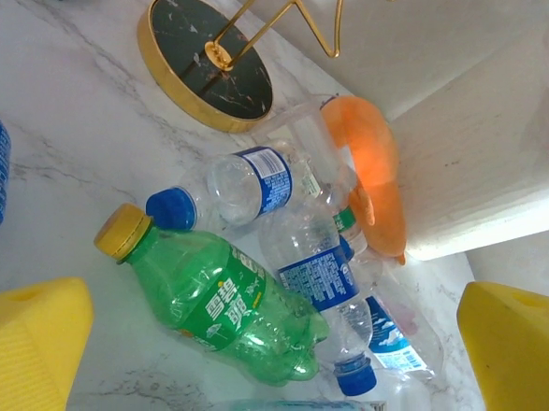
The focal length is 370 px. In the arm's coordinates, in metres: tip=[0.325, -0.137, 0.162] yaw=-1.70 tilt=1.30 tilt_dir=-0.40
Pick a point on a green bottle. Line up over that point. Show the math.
Green bottle: at (221, 304)
Where the gripper would land: (62, 376)
Offset right in the image ≈ 0.054 m
Offset up in the image ≈ 0.038 m
Image right, in the arm's axes = (cos(yaw), sin(yaw)) = (cos(-1.70), sin(-1.70)) = (-0.129, -0.992)
Image up, in the arm's axes = (-sin(yaw), cos(yaw)) = (0.992, -0.129)
Move = offset right · image right + offset up · image up = 0.054 · (-0.129, -0.992) + 0.038 · (0.992, -0.129) = (0.031, -0.058) m
Target = tip + move = (0.325, -0.137) + (0.031, -0.058) = (0.356, -0.195) m
Distance to move = √(0.031² + (-0.058)²) = 0.066 m
Already lined up (within 0.02 m)? 0.066 ≥ 0.02, so no
